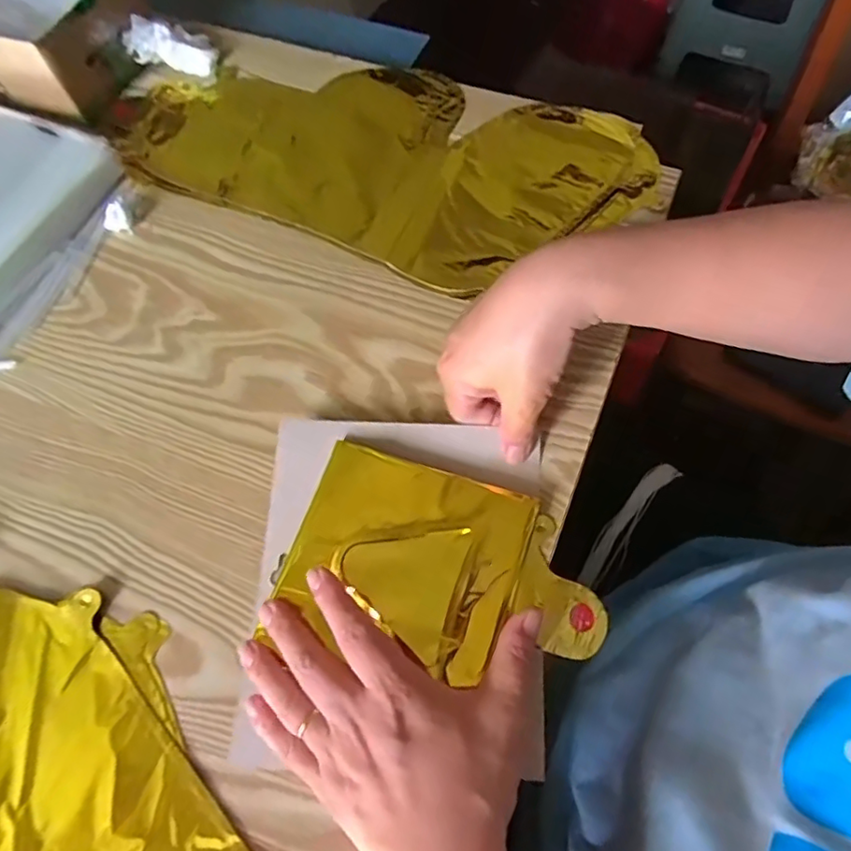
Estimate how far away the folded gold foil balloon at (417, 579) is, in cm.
33.8
